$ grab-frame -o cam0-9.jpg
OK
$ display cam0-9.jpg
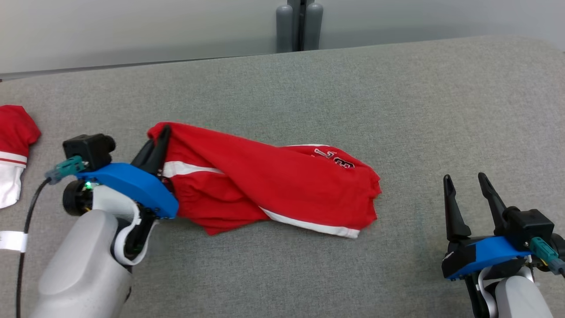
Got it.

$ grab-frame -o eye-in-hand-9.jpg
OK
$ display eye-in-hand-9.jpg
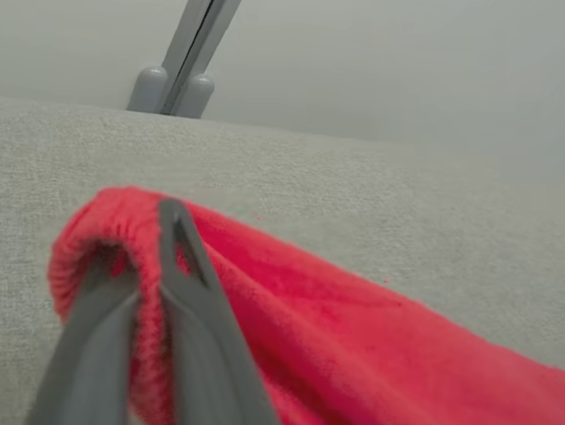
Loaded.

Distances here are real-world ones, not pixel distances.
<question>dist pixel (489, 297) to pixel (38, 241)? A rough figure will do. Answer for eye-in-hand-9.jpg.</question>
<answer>11 inches</answer>
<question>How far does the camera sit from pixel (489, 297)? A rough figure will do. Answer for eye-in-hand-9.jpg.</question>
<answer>14 inches</answer>
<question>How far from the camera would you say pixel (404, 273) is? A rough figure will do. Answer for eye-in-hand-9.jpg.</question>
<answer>12 inches</answer>
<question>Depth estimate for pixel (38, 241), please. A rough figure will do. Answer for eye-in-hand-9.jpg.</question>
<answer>8 inches</answer>
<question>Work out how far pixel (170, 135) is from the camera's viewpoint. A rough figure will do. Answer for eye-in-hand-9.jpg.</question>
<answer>12 inches</answer>
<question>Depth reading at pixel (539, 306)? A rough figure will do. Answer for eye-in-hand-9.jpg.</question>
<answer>14 inches</answer>
